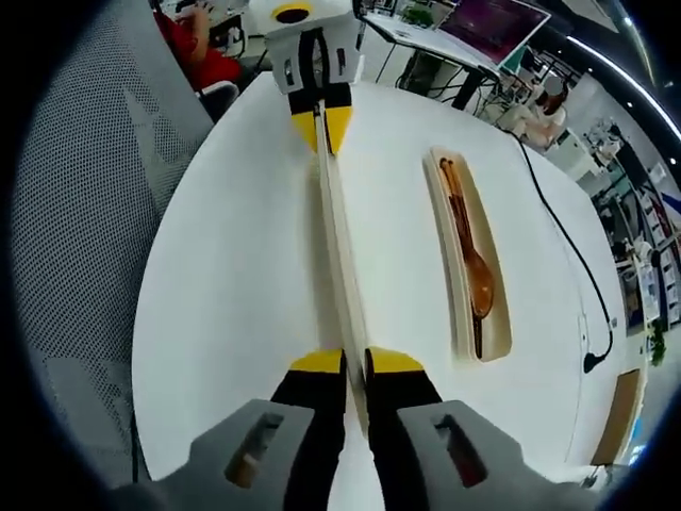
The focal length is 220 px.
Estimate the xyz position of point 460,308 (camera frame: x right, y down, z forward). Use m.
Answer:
(0.089, 0.049, 0.166)

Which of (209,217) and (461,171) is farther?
(461,171)

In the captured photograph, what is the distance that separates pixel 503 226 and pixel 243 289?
296mm

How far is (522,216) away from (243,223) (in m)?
0.360

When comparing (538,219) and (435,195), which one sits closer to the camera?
(435,195)

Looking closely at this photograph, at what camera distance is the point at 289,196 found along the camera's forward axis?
0.193m

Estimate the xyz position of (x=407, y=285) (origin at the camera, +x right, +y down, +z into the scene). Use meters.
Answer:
(0.044, 0.030, 0.178)

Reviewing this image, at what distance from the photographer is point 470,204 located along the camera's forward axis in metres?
0.222

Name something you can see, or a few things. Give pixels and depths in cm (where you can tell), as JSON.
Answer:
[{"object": "open cutlery case", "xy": [460, 310], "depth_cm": 16.6}, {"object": "worktop", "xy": [234, 277], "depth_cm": 15.3}, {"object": "black cable", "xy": [580, 252]}, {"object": "wooden spoon", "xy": [472, 266], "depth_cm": 18.4}]

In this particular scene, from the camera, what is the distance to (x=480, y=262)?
0.187 m

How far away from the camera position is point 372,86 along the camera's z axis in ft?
1.098

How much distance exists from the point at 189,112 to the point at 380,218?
10.41 inches

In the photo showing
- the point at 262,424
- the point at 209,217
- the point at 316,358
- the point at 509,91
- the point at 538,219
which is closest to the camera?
the point at 262,424

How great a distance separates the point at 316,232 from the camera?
0.183 metres

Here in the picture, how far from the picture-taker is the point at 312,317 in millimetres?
153

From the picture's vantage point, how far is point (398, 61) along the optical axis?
133.1cm

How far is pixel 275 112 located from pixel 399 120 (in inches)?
7.04

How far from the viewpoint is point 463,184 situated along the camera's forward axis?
235 millimetres
